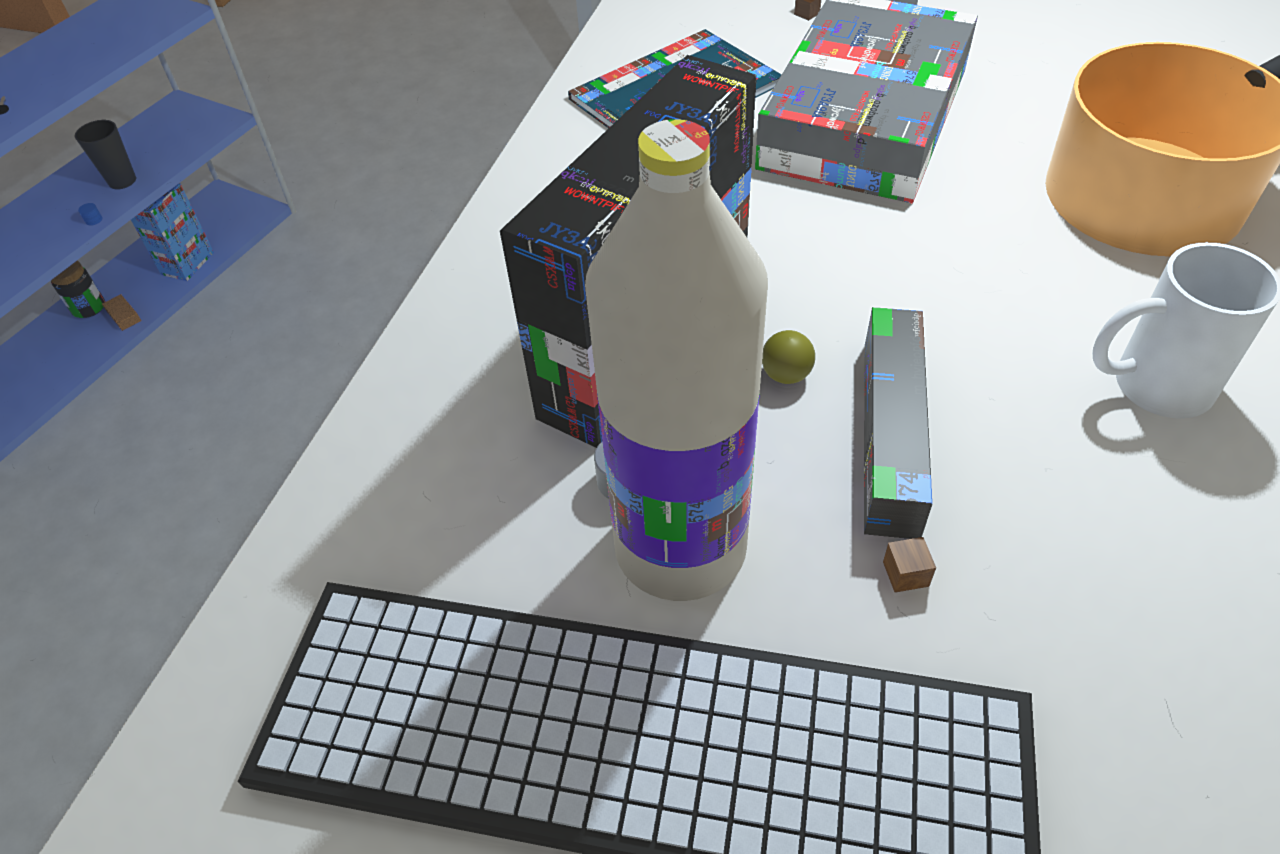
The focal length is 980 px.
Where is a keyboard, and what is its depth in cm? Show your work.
Location: (637, 738)
Edge pixels: (279, 690), (1038, 810)
Span in pixels = sqrt((1038 - 279)^2 + (810 - 690)^2) = 768 px
Real span: about 43.2 cm
Depth = focal length * real span / span in pixels = 980 * 43.2 / 768 = 55.1 cm
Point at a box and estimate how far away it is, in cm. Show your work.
Location: (896, 425)
Edge pixels: (864, 423), (927, 423)
Span in pixels = 927 - 864 = 63 px
Real span: about 4.1 cm
Depth = focal length * real span / span in pixels = 980 * 4.1 / 63 = 63.8 cm
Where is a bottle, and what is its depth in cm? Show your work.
Location: (678, 371)
Edge pixels: (593, 353), (761, 366)
Span in pixels = sqrt((761 - 593)^2 + (366 - 353)^2) = 169 px
Real span: about 8.3 cm
Depth = focal length * real span / span in pixels = 980 * 8.3 / 169 = 48.1 cm
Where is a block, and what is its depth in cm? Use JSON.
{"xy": [909, 564], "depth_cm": 60.9}
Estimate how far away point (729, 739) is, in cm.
54.9
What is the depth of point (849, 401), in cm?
72.5
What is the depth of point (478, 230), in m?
0.867
